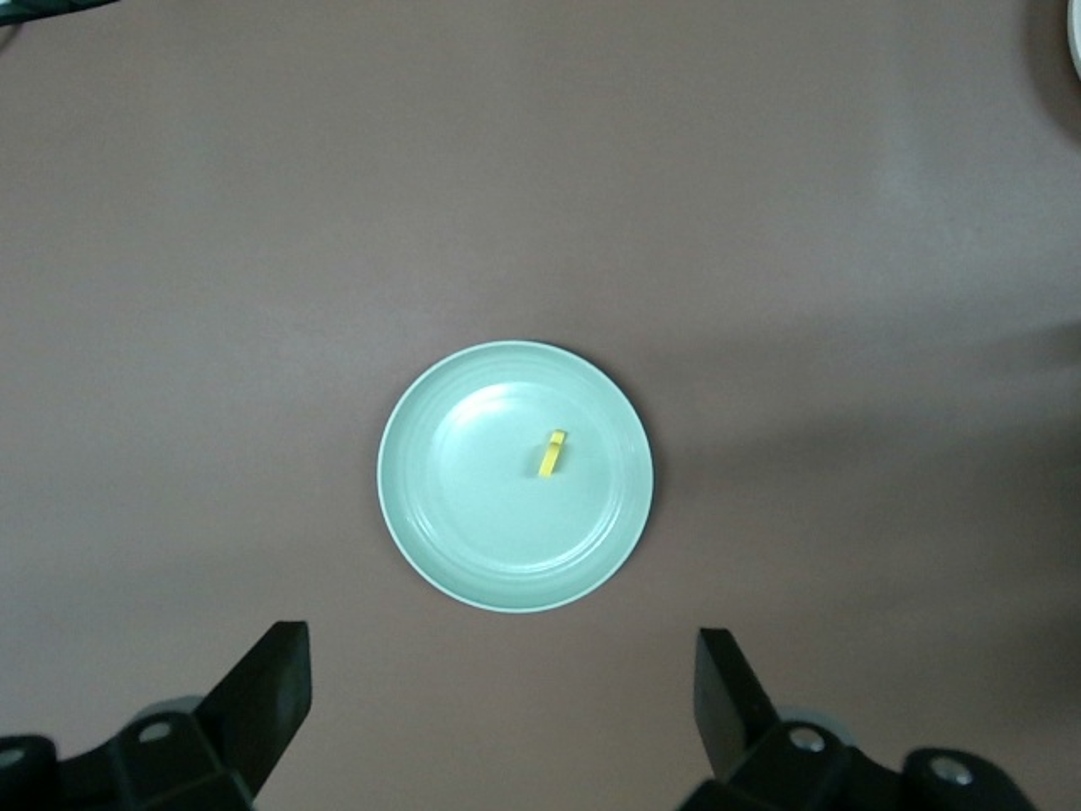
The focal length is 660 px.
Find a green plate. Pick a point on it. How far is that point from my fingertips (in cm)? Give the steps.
Where the fingertips would meet: pixel (504, 660), depth ≈ 16.4 cm
Green plate: pixel (504, 536), depth ≈ 49.7 cm
Ahead = object depth - fingertip depth = 49.7 - 16.4 = 33.3 cm
Right of the fingertips ≈ -2.1 cm
Down from the fingertips ≈ 3.1 cm
Distance = √(ahead² + right² + down²) = √(33.3² + (-2.1)² + 3.1²) = 33.5 cm
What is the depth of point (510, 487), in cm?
49.3
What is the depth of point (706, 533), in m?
0.495
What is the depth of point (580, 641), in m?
0.508
